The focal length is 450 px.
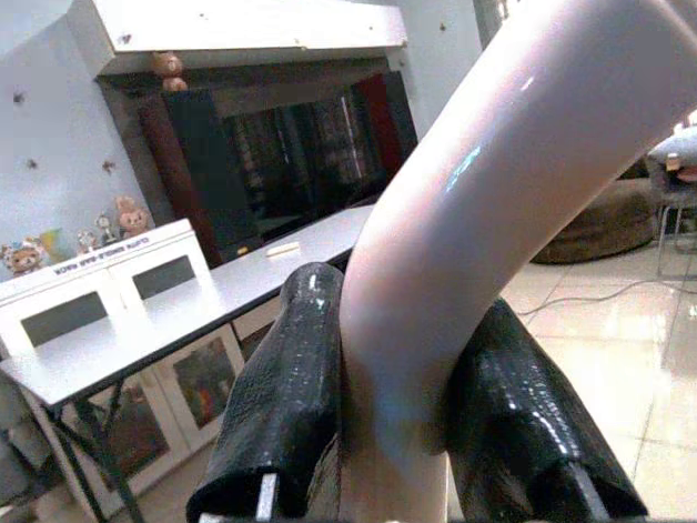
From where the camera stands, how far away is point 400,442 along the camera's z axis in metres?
0.072

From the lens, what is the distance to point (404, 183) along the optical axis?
6.5 cm

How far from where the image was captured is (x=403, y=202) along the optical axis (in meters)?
0.063

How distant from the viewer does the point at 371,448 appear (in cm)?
7.2

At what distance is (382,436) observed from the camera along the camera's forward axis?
7.1 centimetres

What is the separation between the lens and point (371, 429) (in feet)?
0.233

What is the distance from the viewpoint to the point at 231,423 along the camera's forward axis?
0.060 metres

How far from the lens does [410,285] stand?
0.204ft
